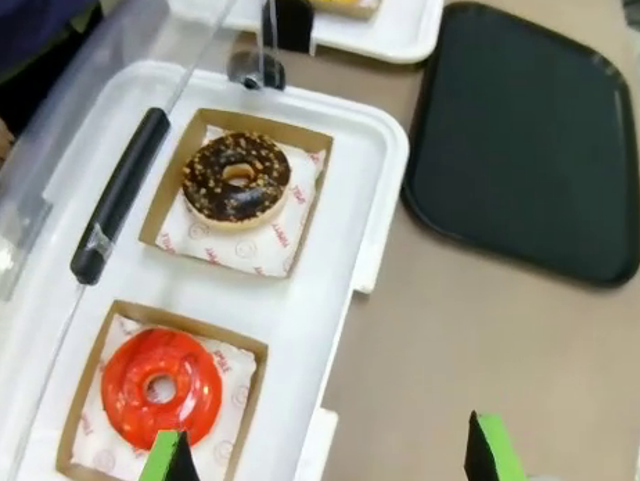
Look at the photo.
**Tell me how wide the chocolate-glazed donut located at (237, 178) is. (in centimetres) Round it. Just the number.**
9

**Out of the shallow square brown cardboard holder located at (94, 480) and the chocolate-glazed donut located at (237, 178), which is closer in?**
shallow square brown cardboard holder

